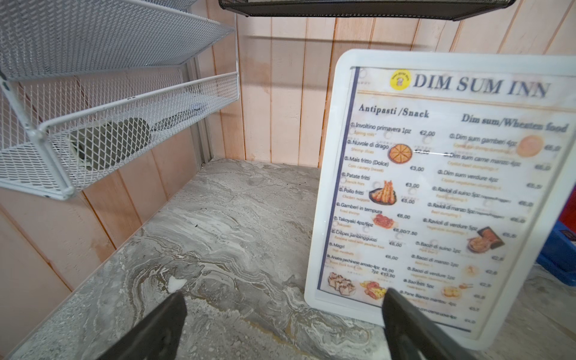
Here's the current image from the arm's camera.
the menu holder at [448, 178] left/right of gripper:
right
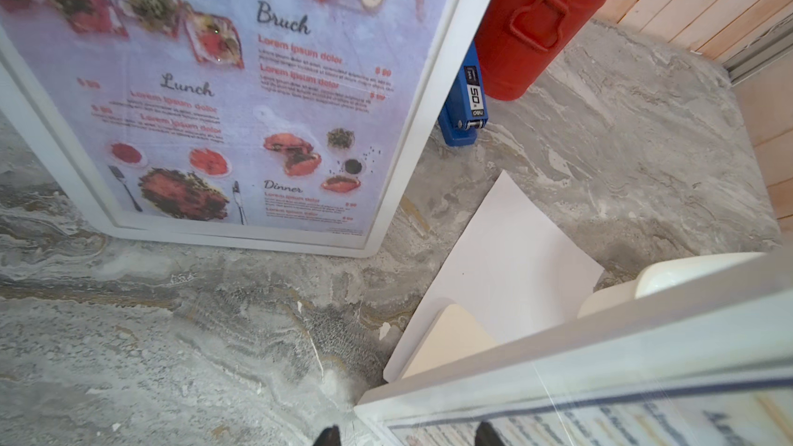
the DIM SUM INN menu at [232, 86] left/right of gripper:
left
